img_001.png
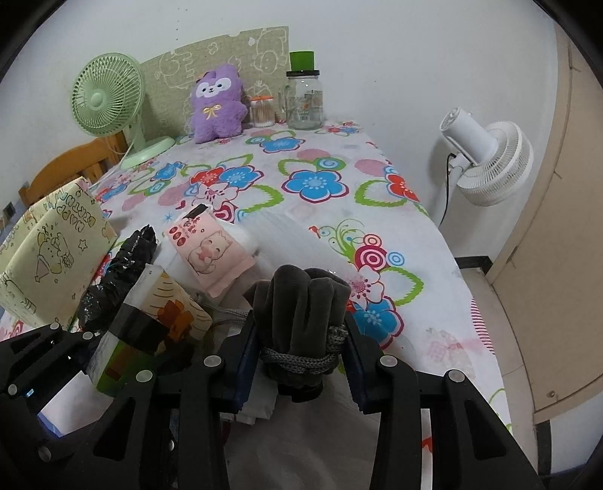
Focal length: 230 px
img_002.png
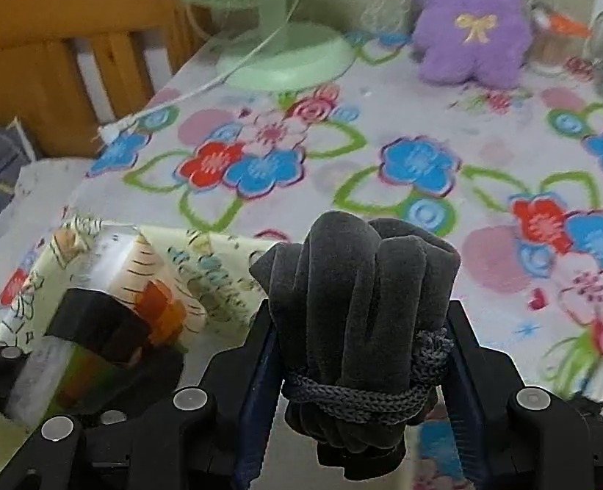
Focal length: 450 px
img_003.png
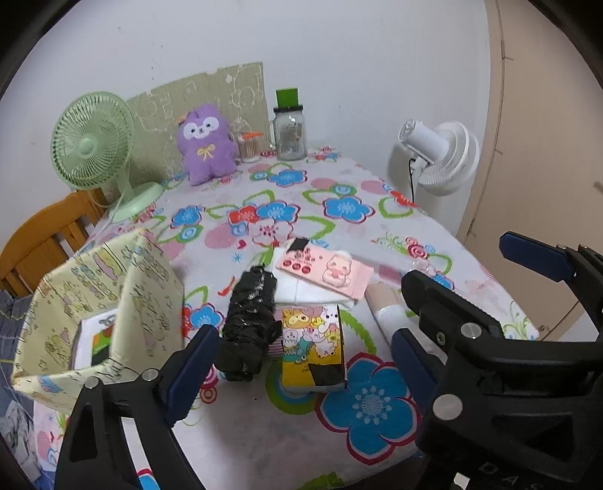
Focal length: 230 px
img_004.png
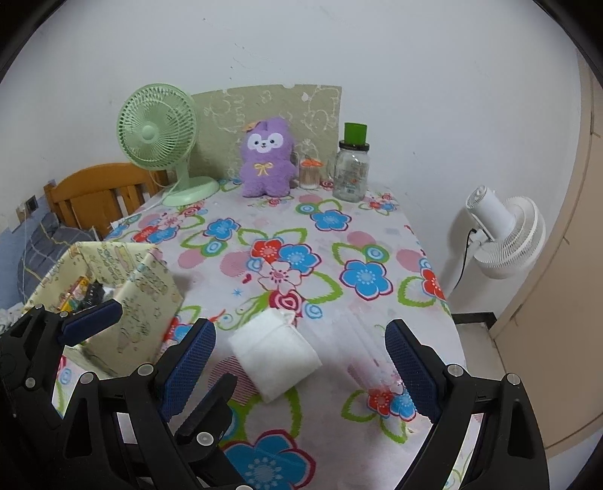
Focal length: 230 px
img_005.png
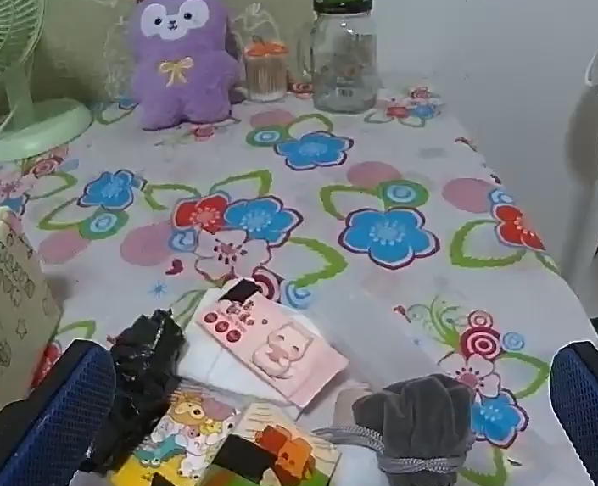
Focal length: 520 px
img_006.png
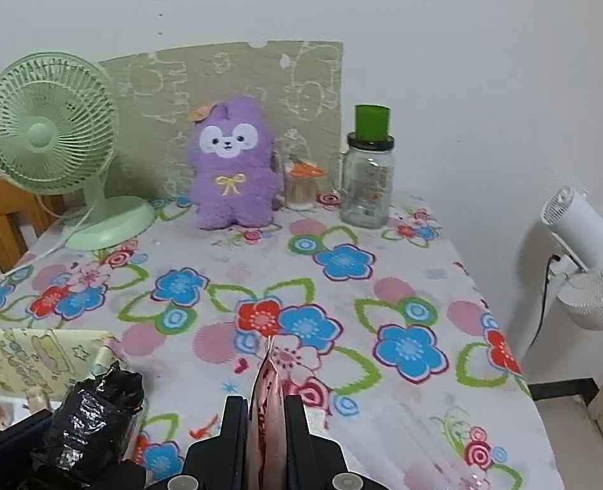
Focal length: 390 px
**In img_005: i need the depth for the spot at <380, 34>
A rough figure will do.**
About 72 centimeters

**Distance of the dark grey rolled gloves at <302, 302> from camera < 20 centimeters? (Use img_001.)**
Yes

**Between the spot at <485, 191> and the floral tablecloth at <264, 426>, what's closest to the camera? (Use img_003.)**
The floral tablecloth at <264, 426>

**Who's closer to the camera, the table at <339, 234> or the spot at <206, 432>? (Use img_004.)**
The spot at <206, 432>

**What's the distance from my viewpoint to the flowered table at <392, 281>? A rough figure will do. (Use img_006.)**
About 49 centimeters

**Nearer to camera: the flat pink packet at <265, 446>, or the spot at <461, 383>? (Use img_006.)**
The flat pink packet at <265, 446>

